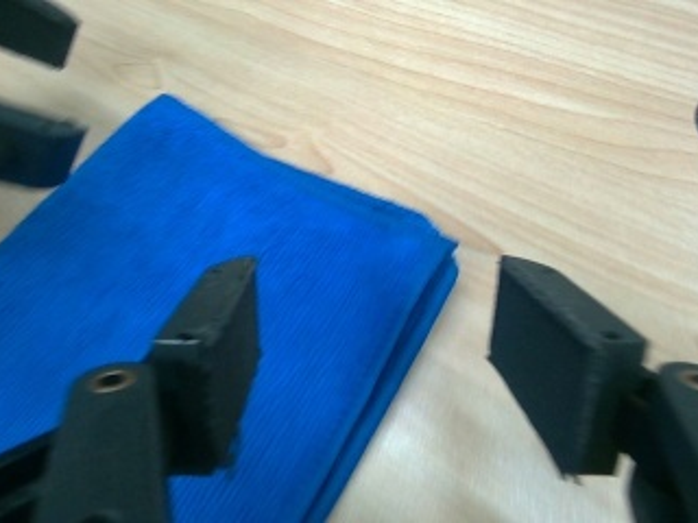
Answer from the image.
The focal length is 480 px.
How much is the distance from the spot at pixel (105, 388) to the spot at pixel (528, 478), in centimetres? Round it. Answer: 12
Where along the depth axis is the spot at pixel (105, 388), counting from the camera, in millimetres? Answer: 64
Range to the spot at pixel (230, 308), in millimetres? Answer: 79
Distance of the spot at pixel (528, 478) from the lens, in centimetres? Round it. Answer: 13
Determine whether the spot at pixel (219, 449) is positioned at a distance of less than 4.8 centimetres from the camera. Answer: no
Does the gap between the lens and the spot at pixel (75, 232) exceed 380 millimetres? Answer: no
